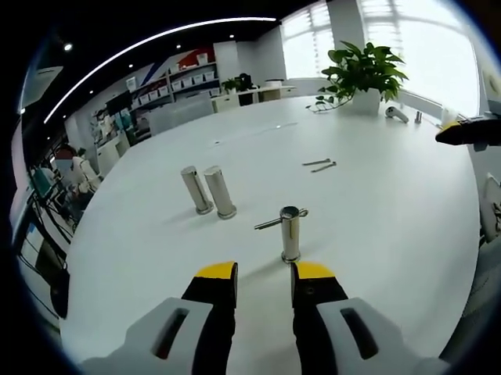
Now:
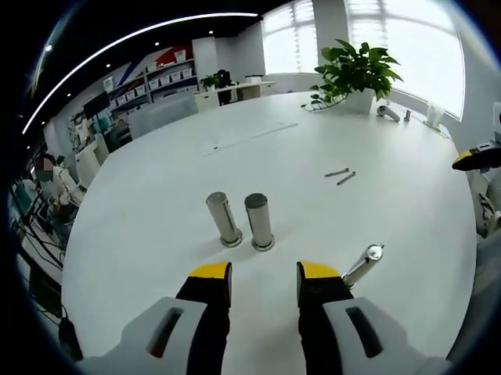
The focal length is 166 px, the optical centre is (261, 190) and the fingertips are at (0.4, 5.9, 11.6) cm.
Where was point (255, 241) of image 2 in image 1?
[219, 210]
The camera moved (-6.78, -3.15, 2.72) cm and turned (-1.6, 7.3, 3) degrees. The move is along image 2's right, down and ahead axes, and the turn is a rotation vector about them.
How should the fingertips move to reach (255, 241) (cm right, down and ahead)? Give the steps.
In image 1: (219, 210)
Lens distortion: small
Corrected for the turn = (219, 210) rotated by (1.6, -7.3, -3) degrees = (197, 209)
Disparity in x = 197 - 255 = -58 px
Pixels from centre = 197 - 261 = -64 px
Depth = (focal length · move right - pixels from centre · move ahead) / disparity = (166 · (-6.78) - (-64) · 2.72) / (-58) = (-1125.48 - (-174.08)) / (-58) = -951.4 / (-58) = 16.4 cm
Right of the camera = (x - centre x) · depth / focal length = (255 - 261) · 16.4 / 166 = -0.6 cm
Down from the camera = (y - centre y) · depth / focal length = (241 - 190) · 16.4 / 166 = 5.0 cm
From the fingertips = (right, down, depth) - fingertips = (-0.6, 5.0, 16.4) - (0.4, 5.9, 11.6) = (-1.0, -0.9, 4.8) cm
Would closing now pinch that exact spot? no
